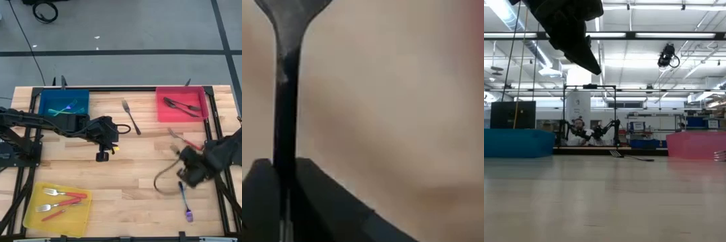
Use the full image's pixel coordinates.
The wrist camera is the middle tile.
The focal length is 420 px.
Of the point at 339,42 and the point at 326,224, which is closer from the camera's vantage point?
the point at 326,224

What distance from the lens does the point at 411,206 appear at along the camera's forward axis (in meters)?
0.18

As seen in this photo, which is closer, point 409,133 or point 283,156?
point 283,156

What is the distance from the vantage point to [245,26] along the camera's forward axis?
0.16 meters

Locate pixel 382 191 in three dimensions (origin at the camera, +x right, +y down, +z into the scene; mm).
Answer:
(7, 28, 177)

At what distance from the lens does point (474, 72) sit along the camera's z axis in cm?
18.7

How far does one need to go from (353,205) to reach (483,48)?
0.12 meters

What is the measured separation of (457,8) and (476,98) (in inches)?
1.47

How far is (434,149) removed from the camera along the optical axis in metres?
0.18

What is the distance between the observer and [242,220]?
6.9cm

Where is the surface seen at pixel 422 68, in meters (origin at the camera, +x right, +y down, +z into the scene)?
(0.023, -0.021, 0.180)

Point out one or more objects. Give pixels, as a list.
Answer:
- dark fork [283,26]

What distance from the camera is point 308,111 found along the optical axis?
0.543 feet

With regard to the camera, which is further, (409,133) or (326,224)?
(409,133)

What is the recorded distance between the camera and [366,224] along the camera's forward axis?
0.244 ft

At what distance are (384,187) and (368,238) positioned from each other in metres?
0.11

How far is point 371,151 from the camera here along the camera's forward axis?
17.4cm

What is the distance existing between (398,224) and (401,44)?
0.07 metres
